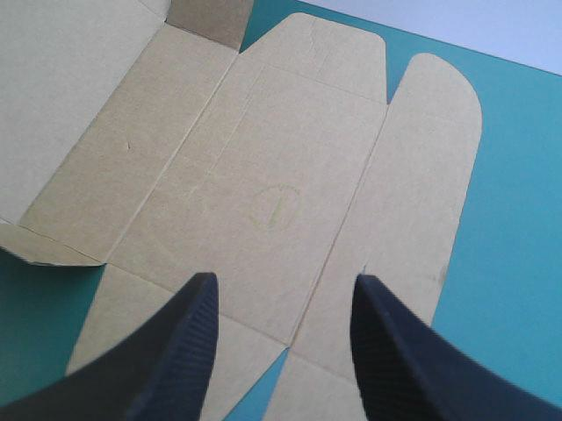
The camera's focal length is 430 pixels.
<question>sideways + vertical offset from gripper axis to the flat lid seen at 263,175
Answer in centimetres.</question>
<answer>1.9 cm left, then 6.9 cm down</answer>
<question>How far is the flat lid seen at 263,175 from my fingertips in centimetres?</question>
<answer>about 32.3 cm</answer>
